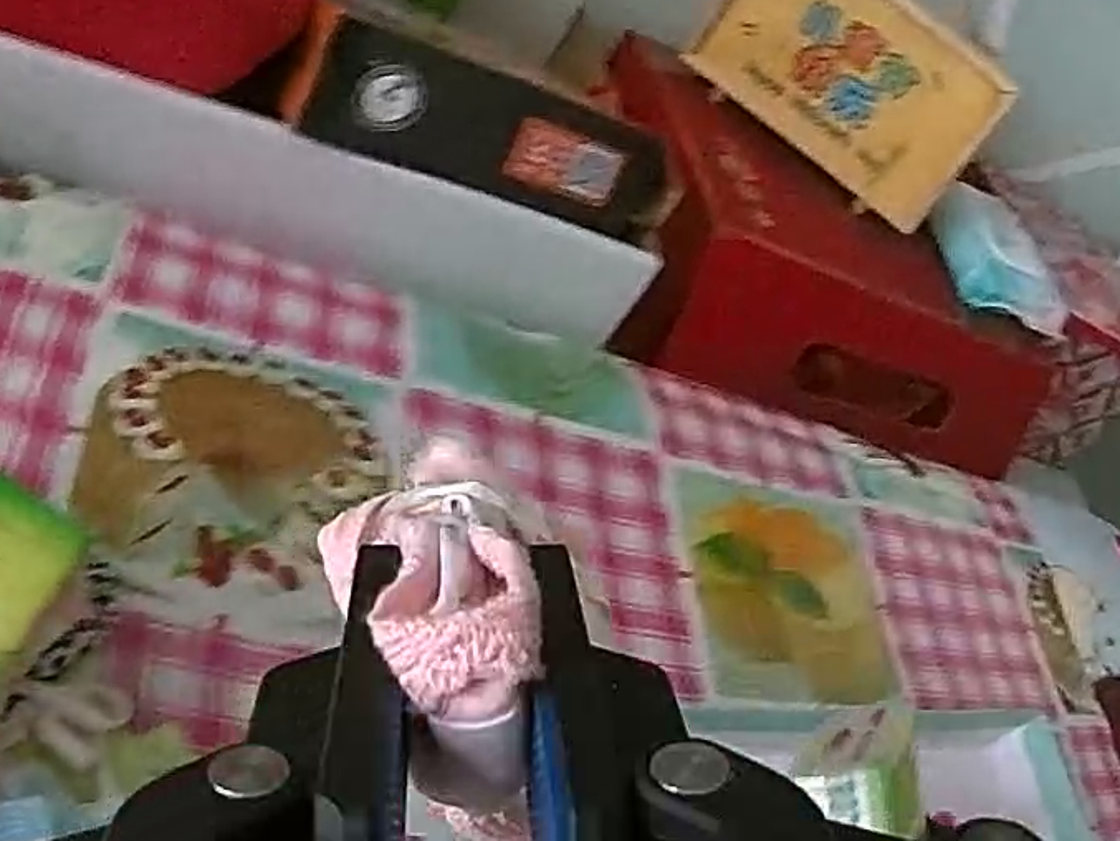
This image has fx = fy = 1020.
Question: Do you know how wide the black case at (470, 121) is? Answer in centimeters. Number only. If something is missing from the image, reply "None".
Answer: 5.8

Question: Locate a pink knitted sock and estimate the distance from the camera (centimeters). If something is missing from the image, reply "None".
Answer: (454, 618), 9.4 centimetres

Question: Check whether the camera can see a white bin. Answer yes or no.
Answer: yes

